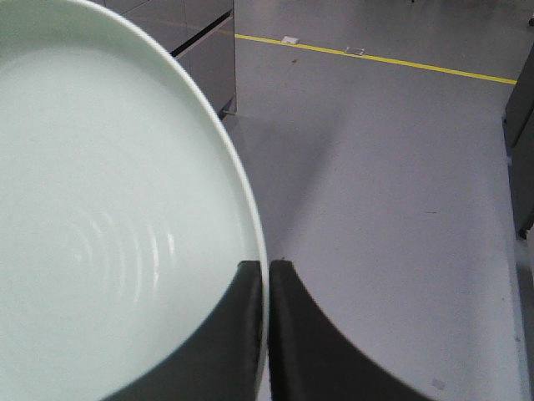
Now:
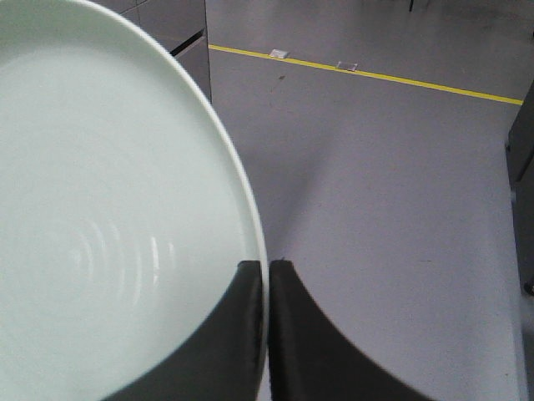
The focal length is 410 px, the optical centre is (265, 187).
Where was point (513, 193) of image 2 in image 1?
[509, 158]
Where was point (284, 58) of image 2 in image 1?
[295, 44]
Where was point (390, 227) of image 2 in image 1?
[399, 186]
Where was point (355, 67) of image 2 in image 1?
[362, 51]
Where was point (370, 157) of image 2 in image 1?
[378, 129]
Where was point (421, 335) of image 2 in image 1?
[428, 270]
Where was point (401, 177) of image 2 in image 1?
[408, 146]
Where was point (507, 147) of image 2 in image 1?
[504, 120]
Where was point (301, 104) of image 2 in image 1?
[313, 84]
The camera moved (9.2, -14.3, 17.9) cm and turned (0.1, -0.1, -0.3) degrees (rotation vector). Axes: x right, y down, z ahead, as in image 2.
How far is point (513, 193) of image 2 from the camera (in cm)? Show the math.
Same point in image 1: (509, 158)
Lens distortion: small
Without the rotation = (509, 158) rotated by (-0.1, 0.1, 0.3) degrees = (510, 160)
Parallax in y = 160 - 193 = -33 px
Pixels from centre = 160 - 187 = -27 px
Depth = (focal length · move down - pixels from centre · move ahead) / parallax = (410 · (-14.3) - (-27) · 17.9) / (-33) = (-5863 - (-483.3)) / (-33) = -5379.7 / (-33) = 163.0 cm
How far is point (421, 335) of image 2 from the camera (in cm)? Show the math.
Same point in image 1: (428, 270)
Lens distortion: small
Without the rotation = (428, 270) rotated by (-0.1, 0.1, 0.3) degrees = (428, 272)
Parallax in y = 272 - 335 = -63 px
Pixels from centre = 272 - 187 = 85 px
Depth = (focal length · move down - pixels from centre · move ahead) / parallax = (410 · (-14.3) - 85 · 17.9) / (-63) = (-5863 - 1521.5) / (-63) = -7384.5 / (-63) = 117.2 cm
